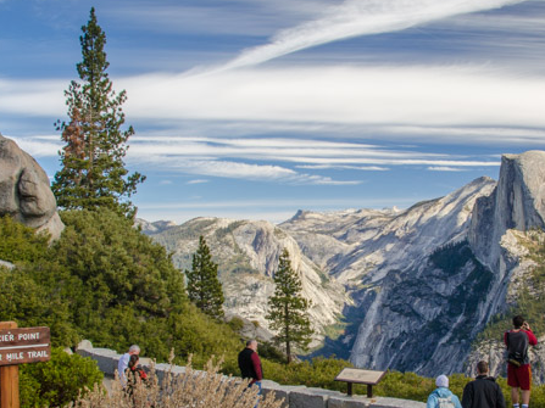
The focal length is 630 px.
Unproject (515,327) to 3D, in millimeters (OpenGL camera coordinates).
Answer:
(4443, -2253, -11027)

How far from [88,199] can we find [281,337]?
1857 cm

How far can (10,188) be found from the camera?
90.6 ft

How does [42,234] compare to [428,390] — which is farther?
[42,234]

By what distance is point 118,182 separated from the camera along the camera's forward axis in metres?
45.9

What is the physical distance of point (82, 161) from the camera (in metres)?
43.2

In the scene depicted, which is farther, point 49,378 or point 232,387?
point 49,378

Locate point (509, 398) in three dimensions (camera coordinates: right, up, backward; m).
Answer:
(4.91, -4.06, -12.43)

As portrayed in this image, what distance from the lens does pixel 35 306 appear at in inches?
810

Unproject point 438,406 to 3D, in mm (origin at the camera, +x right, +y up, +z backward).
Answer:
(2400, -2934, -8753)

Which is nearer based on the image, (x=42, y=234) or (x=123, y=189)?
(x=42, y=234)

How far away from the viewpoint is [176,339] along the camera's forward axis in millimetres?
21837

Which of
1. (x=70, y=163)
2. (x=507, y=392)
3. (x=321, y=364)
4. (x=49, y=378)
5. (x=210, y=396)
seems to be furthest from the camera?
(x=70, y=163)

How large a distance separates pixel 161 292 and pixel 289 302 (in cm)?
2871

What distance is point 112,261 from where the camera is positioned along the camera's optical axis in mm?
23661

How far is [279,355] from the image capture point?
137ft

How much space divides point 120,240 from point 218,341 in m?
6.31

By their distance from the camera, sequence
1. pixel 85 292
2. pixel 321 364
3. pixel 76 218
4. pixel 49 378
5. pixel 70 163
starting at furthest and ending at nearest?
pixel 70 163, pixel 76 218, pixel 85 292, pixel 321 364, pixel 49 378

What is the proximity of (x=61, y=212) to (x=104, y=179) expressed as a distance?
13226 millimetres

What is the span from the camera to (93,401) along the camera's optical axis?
6.53m

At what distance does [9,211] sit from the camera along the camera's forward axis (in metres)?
27.4

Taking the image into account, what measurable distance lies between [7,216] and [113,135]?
67.3 ft

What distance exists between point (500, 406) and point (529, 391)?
167cm
